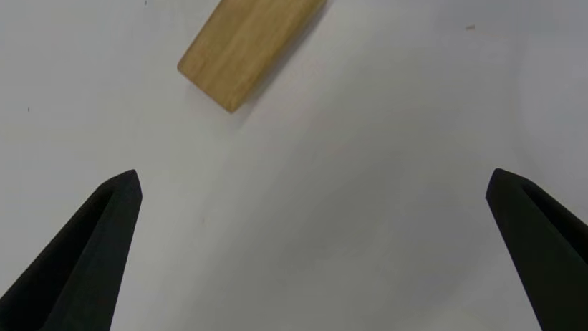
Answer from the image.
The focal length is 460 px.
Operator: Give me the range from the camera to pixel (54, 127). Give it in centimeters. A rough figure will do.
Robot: ~24 centimeters.
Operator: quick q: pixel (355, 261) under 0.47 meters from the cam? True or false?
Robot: True.
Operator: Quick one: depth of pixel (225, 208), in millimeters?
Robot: ~239 millimeters.
